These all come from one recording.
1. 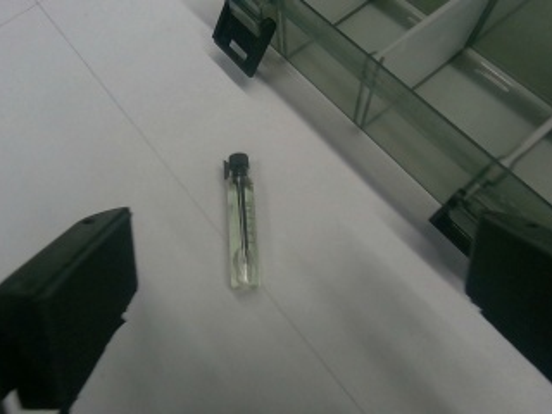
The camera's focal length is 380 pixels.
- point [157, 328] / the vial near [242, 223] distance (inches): 1.9
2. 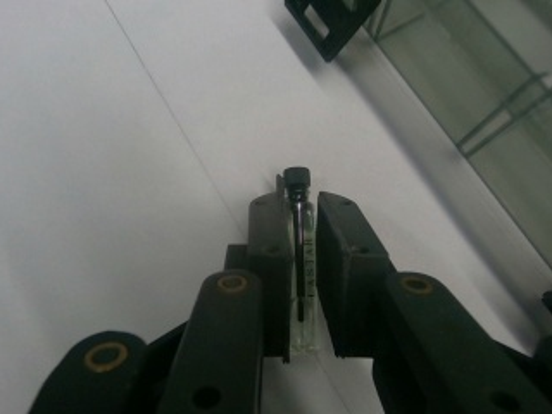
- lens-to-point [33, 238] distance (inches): 4.6
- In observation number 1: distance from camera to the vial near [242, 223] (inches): 5.5
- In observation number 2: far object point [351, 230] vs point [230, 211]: point [230, 211]
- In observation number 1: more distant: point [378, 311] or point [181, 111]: point [181, 111]
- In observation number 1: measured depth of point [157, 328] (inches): 5.2
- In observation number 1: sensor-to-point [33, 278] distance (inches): 2.4
